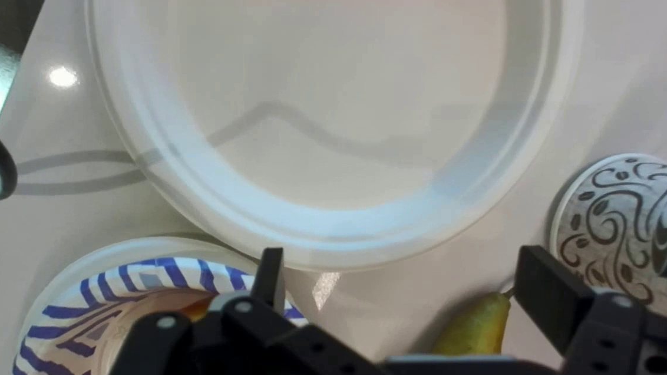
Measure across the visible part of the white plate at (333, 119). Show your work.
Real span: about 20.9 cm
Edges: (123, 133), (547, 133)
Span in the image = 547 - 123 = 424 px
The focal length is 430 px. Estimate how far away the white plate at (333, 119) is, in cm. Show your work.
Distance from the camera = focal length * real span / span in the image = 430 * 20.9 / 424 = 21.2 cm
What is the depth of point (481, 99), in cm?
22.3
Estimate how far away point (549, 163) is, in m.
0.236
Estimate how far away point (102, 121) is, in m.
0.208
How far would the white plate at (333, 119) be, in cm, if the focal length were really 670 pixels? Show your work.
Distance from the camera = focal length * real span / span in the image = 670 * 20.9 / 424 = 33.0 cm
